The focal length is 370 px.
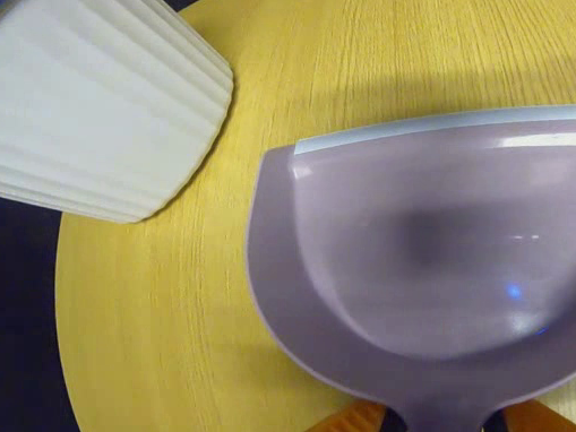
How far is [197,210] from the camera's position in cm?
22.9

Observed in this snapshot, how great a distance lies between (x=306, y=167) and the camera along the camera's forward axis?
0.167 m

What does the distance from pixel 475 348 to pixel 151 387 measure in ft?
0.742

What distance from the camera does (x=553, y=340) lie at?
9.8 cm

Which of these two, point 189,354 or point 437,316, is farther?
point 189,354

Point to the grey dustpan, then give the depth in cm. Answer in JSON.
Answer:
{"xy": [456, 231], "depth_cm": 13.3}

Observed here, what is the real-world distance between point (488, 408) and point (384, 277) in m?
0.074

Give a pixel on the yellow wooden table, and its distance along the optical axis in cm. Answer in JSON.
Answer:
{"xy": [450, 5], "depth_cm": 17.7}

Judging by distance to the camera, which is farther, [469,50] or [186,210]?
[186,210]

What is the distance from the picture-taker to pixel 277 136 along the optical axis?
20.9 centimetres

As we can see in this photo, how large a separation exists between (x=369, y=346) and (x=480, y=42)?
187 millimetres

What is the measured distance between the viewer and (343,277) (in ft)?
0.501

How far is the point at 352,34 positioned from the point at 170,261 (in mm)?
198

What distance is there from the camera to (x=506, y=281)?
4.68 inches

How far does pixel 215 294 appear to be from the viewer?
0.205 m

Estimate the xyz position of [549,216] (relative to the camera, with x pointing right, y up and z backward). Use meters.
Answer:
(0.100, 0.002, -0.114)

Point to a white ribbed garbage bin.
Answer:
[66, 118]

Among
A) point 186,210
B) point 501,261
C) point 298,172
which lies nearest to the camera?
point 501,261

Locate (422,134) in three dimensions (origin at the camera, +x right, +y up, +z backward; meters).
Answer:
(0.053, 0.040, -0.140)

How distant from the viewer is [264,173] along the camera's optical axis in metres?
0.168
